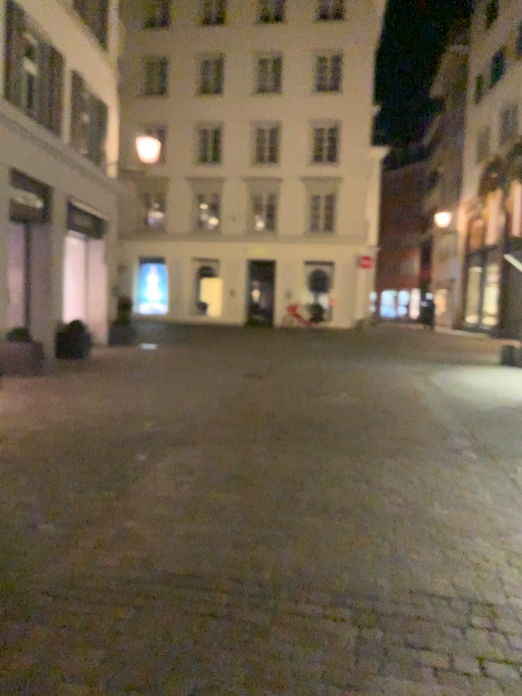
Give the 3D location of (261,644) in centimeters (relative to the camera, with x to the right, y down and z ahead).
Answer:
(0, 121, 234)

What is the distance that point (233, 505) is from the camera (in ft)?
12.5

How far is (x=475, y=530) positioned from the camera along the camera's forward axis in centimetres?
363

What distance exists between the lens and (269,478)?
438cm

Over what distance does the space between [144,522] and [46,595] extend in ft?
2.94

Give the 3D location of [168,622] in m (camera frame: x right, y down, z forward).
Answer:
(-0.38, 1.18, 2.47)

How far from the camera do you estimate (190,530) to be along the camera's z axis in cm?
343

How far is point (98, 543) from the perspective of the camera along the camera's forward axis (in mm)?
3217

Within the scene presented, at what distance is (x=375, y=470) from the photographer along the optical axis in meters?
4.66

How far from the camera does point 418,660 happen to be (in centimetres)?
231

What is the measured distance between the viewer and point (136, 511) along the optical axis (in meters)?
3.70

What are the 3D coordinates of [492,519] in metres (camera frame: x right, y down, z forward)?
(1.51, 1.16, 3.82)

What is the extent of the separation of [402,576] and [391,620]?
42 centimetres

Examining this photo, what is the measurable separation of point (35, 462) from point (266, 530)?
2.11 m

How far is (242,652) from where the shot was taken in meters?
2.29
